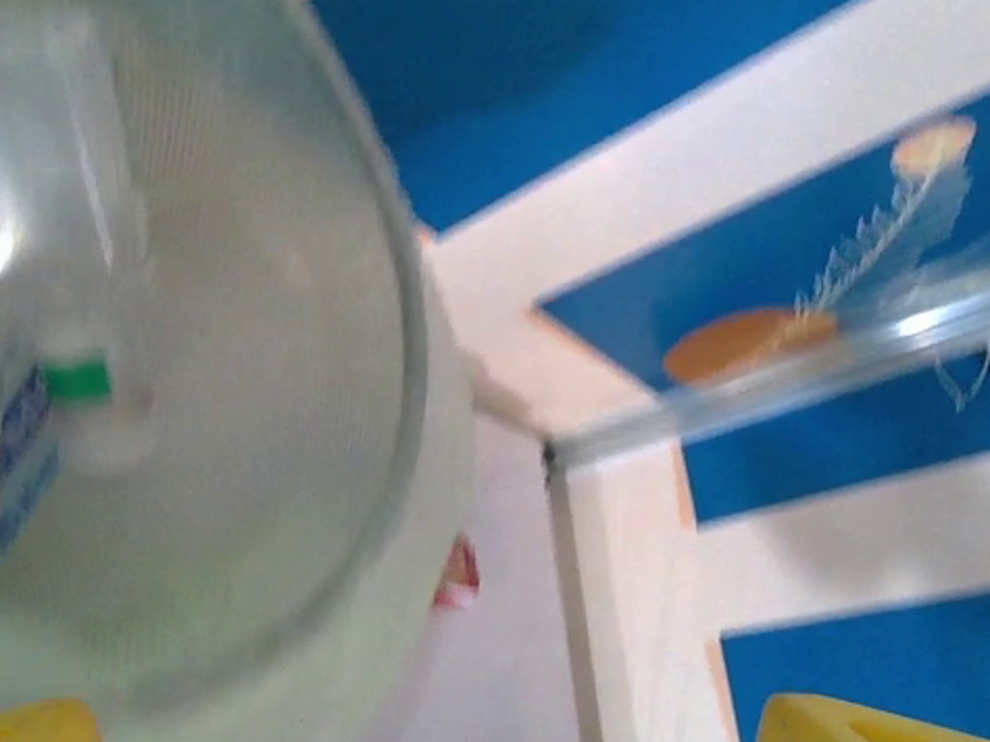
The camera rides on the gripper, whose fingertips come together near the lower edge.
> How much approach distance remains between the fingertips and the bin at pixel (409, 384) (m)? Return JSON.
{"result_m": 0.173}
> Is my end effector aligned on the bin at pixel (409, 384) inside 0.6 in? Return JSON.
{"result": false}
